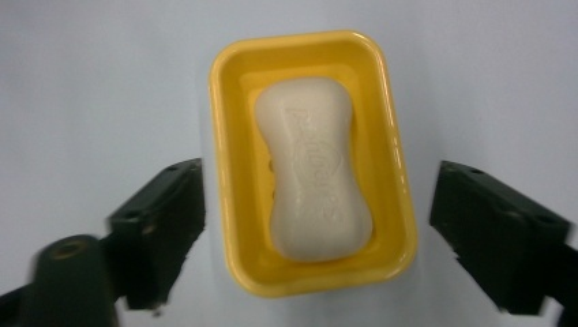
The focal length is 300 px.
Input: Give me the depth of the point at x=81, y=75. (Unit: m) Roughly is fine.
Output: 0.19
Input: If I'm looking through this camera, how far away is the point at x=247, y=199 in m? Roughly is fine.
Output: 0.16
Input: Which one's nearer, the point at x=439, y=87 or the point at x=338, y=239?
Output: point at x=338, y=239
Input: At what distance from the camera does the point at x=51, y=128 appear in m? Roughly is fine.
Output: 0.18
